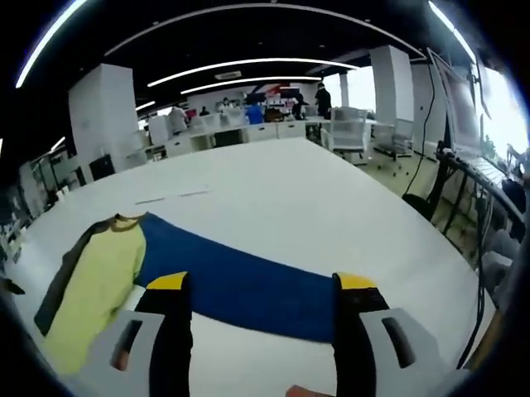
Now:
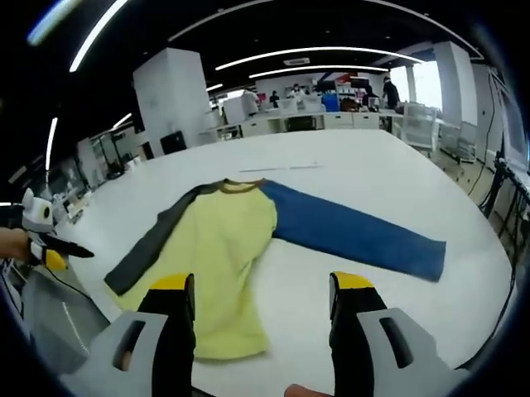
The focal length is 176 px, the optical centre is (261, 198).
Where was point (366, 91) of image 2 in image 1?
[297, 100]
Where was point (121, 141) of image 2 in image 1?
[58, 166]
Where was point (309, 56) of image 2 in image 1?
[240, 69]
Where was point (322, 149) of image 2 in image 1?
[223, 168]
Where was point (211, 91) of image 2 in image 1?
[142, 109]
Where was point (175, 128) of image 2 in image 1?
[105, 151]
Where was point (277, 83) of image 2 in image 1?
[209, 99]
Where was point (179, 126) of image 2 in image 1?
[108, 149]
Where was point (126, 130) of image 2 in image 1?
[62, 153]
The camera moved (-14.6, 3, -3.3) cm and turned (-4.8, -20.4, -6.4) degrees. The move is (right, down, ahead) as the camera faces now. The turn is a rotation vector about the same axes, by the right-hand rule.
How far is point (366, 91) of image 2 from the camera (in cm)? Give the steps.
In image 1: (297, 100)
Lens distortion: too large to triangulate
Depth by eye ≈ 355.8 cm
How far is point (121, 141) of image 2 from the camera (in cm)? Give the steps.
In image 1: (58, 166)
Lens distortion: too large to triangulate
Depth by eye ≈ 481.2 cm
